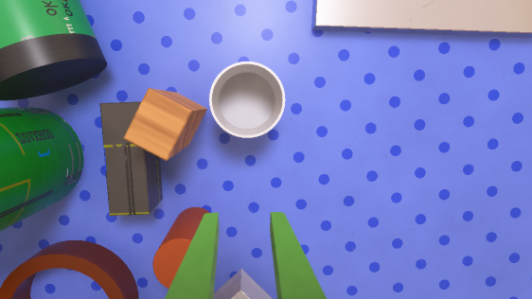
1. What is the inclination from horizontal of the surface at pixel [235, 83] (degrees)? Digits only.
0
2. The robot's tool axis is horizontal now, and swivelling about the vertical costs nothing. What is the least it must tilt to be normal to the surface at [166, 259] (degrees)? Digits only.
90
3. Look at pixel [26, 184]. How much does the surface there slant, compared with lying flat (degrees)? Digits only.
90
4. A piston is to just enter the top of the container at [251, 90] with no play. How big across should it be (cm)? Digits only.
4
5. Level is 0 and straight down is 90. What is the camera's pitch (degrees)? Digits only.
81
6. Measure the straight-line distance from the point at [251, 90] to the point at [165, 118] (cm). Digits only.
9
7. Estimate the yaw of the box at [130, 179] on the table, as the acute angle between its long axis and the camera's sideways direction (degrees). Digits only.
88
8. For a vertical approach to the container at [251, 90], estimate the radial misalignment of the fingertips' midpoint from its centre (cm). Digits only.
4
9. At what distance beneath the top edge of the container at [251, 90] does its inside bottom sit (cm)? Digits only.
5
